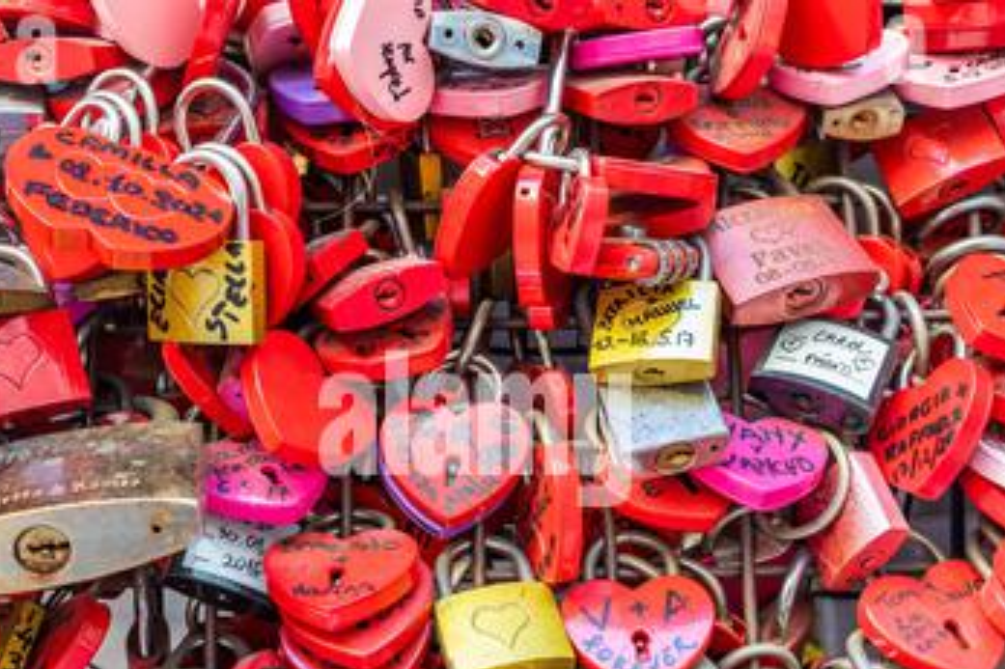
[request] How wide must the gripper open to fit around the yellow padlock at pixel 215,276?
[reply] 0.034 meters or so.
